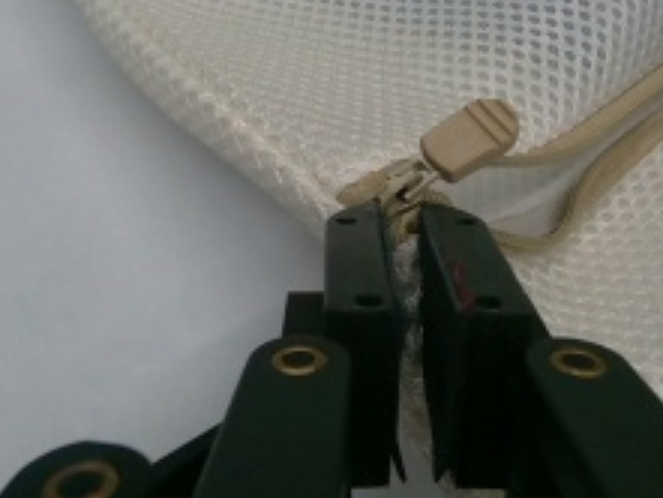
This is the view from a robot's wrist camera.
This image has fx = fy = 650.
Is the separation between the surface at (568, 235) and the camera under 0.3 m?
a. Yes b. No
a
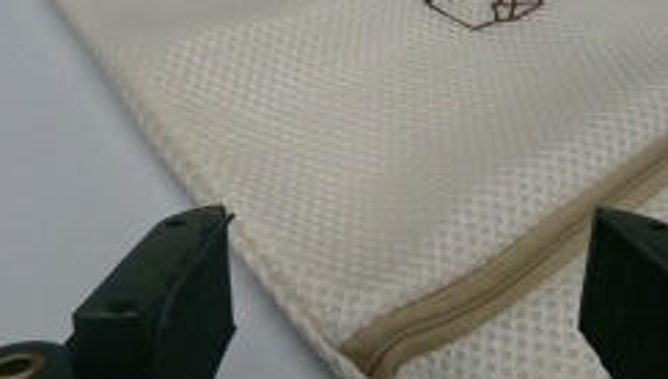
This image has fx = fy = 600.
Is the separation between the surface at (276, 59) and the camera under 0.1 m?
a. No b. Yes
a
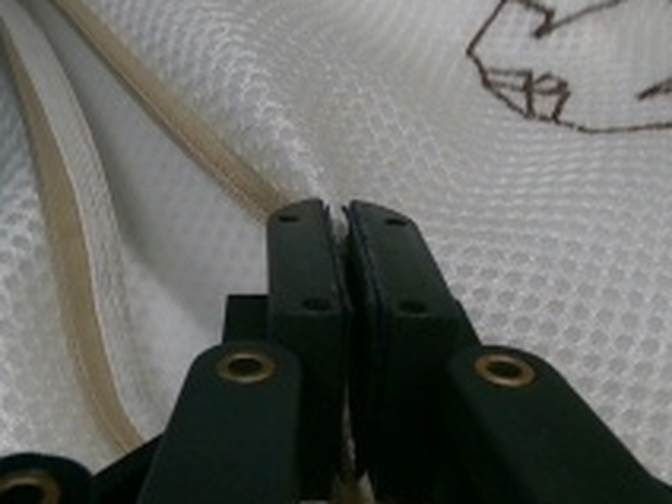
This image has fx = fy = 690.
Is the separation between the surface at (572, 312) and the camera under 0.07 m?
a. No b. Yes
a
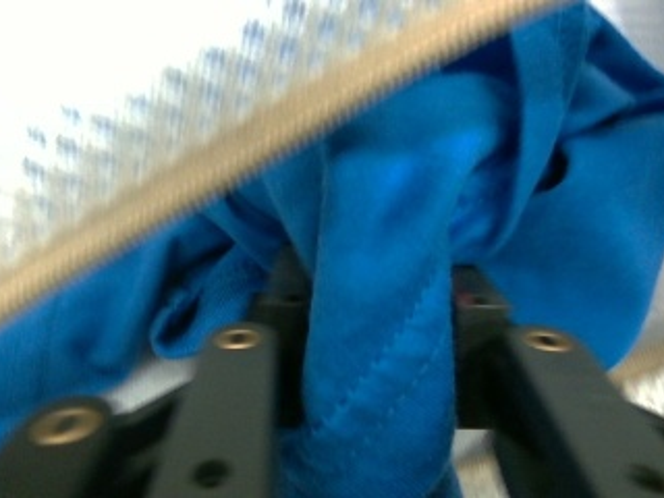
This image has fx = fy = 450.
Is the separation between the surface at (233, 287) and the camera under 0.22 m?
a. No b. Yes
b
